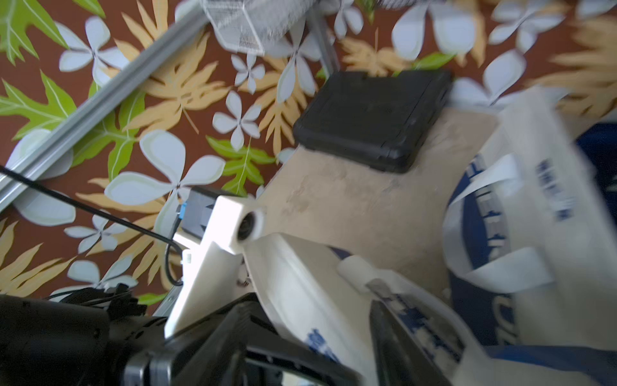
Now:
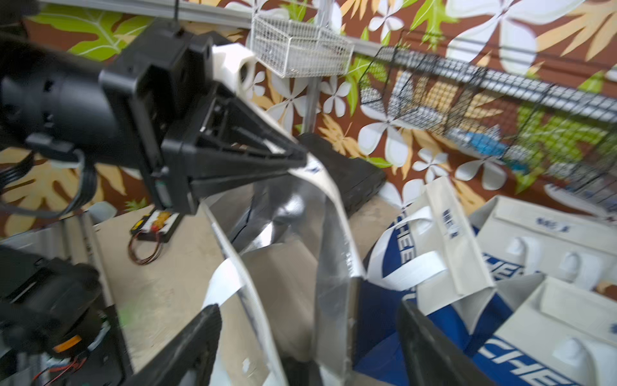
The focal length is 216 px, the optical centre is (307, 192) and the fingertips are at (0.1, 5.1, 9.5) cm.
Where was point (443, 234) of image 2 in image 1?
[542, 210]
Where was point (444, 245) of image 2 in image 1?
[547, 232]
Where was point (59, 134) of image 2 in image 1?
out of view
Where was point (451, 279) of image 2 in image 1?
[562, 298]
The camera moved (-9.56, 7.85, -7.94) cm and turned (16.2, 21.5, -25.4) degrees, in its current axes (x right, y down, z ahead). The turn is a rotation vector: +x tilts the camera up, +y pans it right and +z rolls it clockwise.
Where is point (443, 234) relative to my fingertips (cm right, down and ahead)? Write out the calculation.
Same point in image 1: (542, 210)
Lens distortion: small
Corrected for the turn = (542, 210) rotated by (-16.2, -21.5, 25.4) degrees = (393, 331)
Shift in y = 331 − 234 = 97 px
Pixels from centre = 331 − 192 = 139 px
Depth = (focal length × move down − pixels from centre × move ahead) / shift = (216 × 7.85 − 139 × (-7.94)) / 97 = (1695.6 − (-1103.66)) / 97 = 2799.26 / 97 = 28.9 cm
Right of the camera ≈ 18.2 cm
Down from the camera ≈ 5.3 cm
From the fingertips = (right, down, depth) − fingertips = (18.2, 5.3, 28.9) − (0.1, 5.1, 9.5) = (18.1, 0.2, 19.4) cm
Between the fingers? no
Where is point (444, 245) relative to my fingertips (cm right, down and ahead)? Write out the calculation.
Same point in image 1: (547, 232)
Lens distortion: small
Corrected for the turn = (547, 232) rotated by (-16.2, -21.5, 25.4) degrees = (392, 353)
Shift in y = 353 − 245 = 108 px
Pixels from centre = 353 − 192 = 161 px
Depth = (focal length × move down − pixels from centre × move ahead) / shift = (216 × 7.85 − 161 × (-7.94)) / 108 = (1695.6 − (-1278.34)) / 108 = 2973.94 / 108 = 27.5 cm
Right of the camera ≈ 17.5 cm
Down from the camera ≈ 6.3 cm
From the fingertips = (right, down, depth) − fingertips = (17.5, 6.3, 27.5) − (0.1, 5.1, 9.5) = (17.4, 1.2, 18.0) cm
Between the fingers? no
